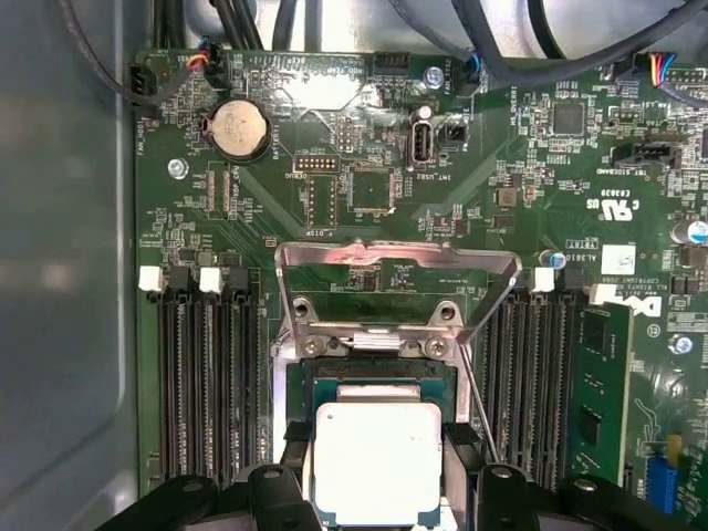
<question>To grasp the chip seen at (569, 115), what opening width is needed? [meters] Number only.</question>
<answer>0.011</answer>
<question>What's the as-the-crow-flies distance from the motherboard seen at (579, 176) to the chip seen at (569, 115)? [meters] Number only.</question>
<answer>0.023</answer>
